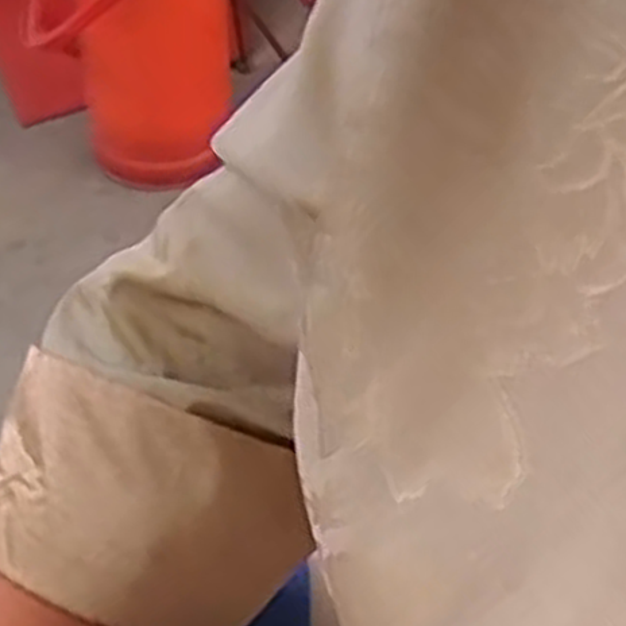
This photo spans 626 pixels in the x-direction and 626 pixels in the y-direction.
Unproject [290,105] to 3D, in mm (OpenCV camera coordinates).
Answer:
(-6, -55, 283)

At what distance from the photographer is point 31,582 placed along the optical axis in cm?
30.5

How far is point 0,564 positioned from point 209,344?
86mm

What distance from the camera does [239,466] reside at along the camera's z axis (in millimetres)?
323

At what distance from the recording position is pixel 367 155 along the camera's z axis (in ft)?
0.672

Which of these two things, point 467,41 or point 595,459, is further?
point 467,41

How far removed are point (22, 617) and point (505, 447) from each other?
0.561 ft

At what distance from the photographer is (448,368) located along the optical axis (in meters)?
0.198

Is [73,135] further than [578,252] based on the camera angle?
Yes

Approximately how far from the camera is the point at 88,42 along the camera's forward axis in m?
1.008

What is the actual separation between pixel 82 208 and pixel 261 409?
0.878 m

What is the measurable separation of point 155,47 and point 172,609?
0.825 meters

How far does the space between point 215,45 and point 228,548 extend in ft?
2.978

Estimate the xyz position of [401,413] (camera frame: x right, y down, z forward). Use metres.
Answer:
(0.016, 0.018, 0.198)

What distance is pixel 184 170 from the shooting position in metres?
1.228

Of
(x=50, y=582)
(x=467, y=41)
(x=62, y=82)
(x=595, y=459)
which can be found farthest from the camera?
(x=62, y=82)

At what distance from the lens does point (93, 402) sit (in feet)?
1.023

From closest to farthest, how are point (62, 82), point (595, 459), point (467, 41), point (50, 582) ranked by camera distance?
point (595, 459), point (467, 41), point (50, 582), point (62, 82)

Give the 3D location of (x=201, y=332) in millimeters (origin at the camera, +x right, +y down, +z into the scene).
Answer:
(-33, 6, 319)

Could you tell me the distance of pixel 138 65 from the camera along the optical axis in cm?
105.9

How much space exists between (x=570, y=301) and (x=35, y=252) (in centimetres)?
99.3

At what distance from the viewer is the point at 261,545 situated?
337 mm

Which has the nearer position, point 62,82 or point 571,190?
point 571,190
